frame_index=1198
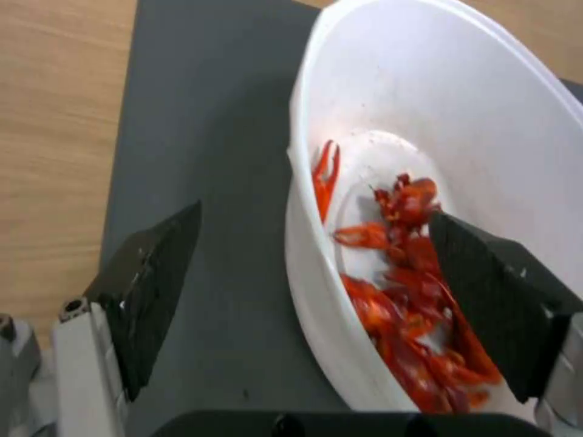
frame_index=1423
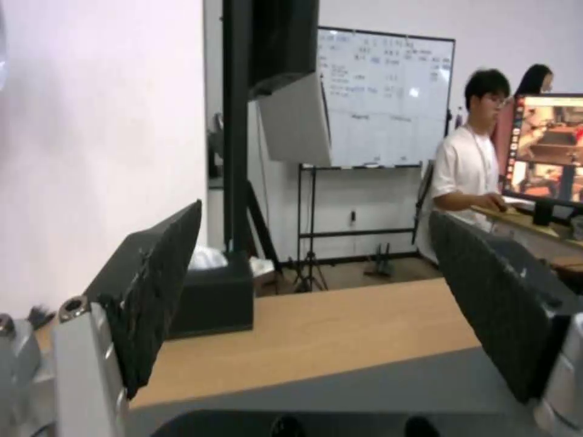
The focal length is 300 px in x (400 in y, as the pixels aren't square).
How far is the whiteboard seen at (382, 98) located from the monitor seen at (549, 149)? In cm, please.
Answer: 182.1cm
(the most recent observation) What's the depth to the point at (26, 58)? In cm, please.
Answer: 57.1cm
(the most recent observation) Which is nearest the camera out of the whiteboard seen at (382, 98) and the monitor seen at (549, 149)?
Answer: The monitor
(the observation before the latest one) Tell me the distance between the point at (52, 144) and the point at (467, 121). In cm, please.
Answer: 31.5cm
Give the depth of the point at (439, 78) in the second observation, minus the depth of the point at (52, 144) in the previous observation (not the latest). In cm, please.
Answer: 285.1cm
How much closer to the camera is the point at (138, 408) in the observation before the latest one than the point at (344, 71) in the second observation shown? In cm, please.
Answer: 265.0cm
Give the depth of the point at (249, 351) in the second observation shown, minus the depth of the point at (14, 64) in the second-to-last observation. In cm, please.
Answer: 36.4cm
